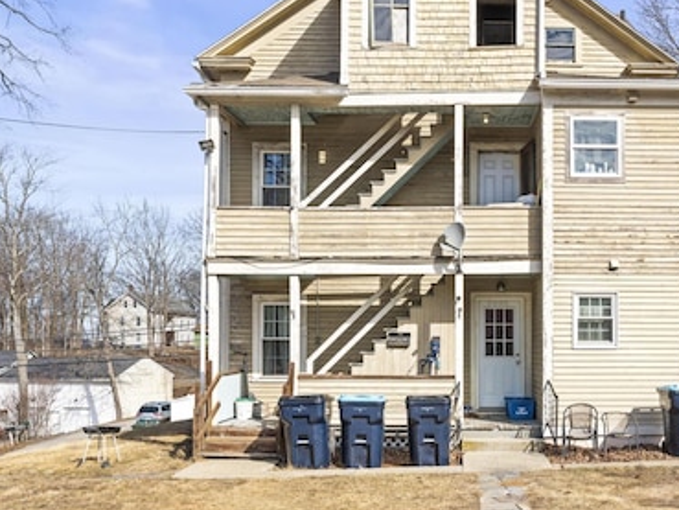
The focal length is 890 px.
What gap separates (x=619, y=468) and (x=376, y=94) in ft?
23.5

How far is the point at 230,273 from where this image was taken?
49.4ft

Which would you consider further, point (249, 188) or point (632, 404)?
point (249, 188)

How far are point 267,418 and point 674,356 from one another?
6.96m

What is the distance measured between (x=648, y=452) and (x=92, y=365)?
3545 centimetres

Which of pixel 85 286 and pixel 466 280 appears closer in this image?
pixel 466 280

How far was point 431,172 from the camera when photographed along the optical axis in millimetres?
16747

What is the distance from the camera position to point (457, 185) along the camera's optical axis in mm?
14500

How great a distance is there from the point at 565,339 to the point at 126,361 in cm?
3388

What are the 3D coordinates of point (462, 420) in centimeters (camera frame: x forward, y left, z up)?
(1448, -202, -270)

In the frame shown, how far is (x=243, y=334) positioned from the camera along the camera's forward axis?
1725cm

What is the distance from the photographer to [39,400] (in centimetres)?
4054

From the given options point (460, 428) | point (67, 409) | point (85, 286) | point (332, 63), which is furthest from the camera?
point (85, 286)

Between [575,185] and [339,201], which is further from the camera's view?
[339,201]

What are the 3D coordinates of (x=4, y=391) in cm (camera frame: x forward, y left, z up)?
(4045, 1461, -592)

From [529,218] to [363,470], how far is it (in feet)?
16.4

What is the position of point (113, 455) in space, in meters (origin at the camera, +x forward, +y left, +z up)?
(15.13, 3.71, -3.29)

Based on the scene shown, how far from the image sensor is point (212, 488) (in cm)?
1203

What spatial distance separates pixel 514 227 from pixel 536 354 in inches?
101

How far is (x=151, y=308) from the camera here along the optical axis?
60.8 m

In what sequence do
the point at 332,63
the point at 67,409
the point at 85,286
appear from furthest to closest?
the point at 85,286 > the point at 67,409 > the point at 332,63

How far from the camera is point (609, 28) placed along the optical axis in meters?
16.1

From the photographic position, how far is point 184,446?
15.3 meters
